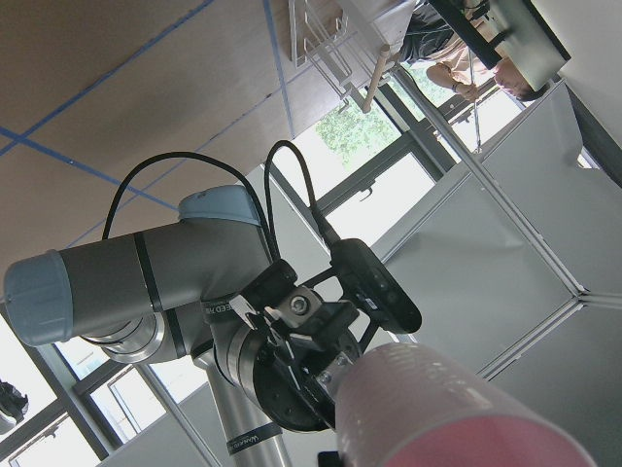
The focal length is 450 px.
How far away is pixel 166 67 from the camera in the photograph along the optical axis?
672mm

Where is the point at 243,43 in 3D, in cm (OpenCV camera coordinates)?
(-11.4, -32.2, 75.5)

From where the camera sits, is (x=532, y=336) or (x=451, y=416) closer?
(x=451, y=416)

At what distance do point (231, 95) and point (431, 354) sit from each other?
0.80 metres

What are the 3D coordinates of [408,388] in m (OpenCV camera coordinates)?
(0.033, 0.051, 0.153)

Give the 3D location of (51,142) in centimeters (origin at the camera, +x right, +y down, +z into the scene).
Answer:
(-37.0, -13.3, 64.1)

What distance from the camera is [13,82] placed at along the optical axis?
0.51m

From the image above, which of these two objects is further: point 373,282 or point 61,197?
point 61,197

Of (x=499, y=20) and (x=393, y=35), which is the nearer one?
(x=499, y=20)

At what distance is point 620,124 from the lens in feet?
8.37

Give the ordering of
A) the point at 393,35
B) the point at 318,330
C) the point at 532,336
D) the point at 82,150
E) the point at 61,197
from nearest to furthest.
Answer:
the point at 318,330 → the point at 82,150 → the point at 61,197 → the point at 393,35 → the point at 532,336

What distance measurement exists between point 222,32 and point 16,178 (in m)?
0.37

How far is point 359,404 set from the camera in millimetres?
163

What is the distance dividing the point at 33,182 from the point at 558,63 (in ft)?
3.27

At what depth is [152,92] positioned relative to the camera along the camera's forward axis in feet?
2.31

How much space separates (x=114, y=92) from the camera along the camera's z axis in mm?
641

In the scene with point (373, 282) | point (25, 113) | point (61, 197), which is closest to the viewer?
point (373, 282)

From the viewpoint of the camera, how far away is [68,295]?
0.37 metres

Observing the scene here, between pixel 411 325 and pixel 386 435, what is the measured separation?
0.21 m

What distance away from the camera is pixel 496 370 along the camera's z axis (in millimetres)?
1322

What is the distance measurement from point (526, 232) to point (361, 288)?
1165 millimetres

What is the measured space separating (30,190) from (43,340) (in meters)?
0.43

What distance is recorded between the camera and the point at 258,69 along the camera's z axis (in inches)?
34.02
